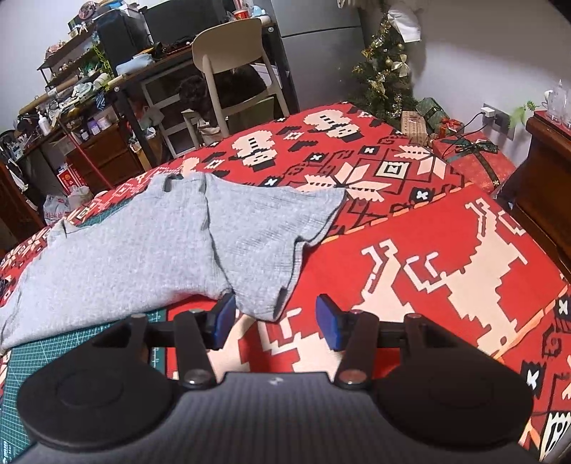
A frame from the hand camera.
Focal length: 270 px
Query: Distance of the spot at (208, 243) from the lens? Round it.
Result: about 0.23 meters
Query: How far is the spot at (237, 71) from where the picture was taken? Round it.
Result: about 0.88 meters
Query: Estimate the true distance between the spot at (345, 94) and the spot at (445, 282). Round it.
Result: about 1.59 meters
Query: Measure how much further back the spot at (93, 195) is relative to the spot at (337, 56). Round it.
Result: about 0.36 meters
Query: Is the spot at (345, 94) more remote from the camera than the spot at (390, 46)?
Result: yes
Query: What's the camera depth reading for the spot at (445, 282)? Round it.
Result: about 0.16 meters
